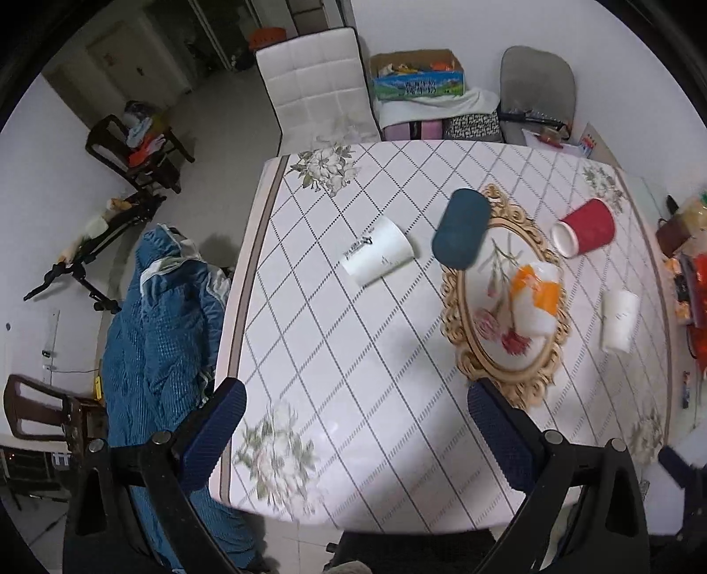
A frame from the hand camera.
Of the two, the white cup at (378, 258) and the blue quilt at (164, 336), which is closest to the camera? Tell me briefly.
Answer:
The white cup, I think.
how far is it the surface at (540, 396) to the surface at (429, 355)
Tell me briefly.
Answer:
Looks like 18.2 centimeters.
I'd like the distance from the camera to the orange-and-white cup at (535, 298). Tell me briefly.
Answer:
28.5 centimeters from the camera.
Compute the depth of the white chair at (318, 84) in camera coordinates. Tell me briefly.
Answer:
Roughly 83.0 centimeters.
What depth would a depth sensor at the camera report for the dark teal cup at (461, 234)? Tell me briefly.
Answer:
About 33.9 centimeters from the camera.
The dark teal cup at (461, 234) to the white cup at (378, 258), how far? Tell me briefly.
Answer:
About 11.8 centimeters.
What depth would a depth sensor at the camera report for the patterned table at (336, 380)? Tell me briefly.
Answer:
About 36.6 centimeters from the camera.
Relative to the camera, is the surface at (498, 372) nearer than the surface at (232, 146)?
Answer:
yes
